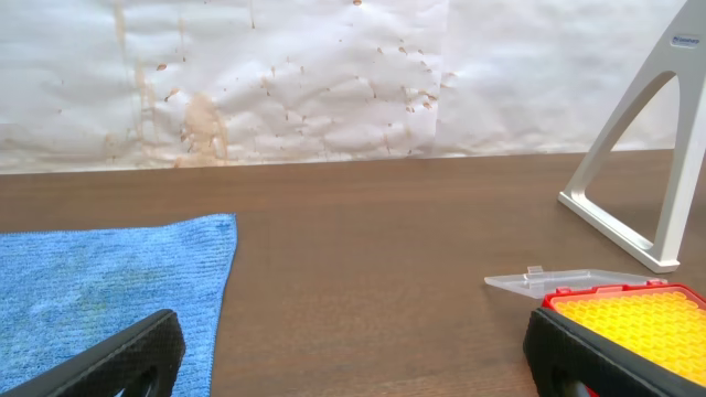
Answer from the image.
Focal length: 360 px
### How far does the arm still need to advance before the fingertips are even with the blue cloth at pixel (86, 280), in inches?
7.4 in forward.

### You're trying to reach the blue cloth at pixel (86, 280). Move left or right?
Should be left.

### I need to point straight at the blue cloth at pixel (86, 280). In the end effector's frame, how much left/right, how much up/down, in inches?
It's 10.6 in left and 6.0 in down in the gripper's frame.

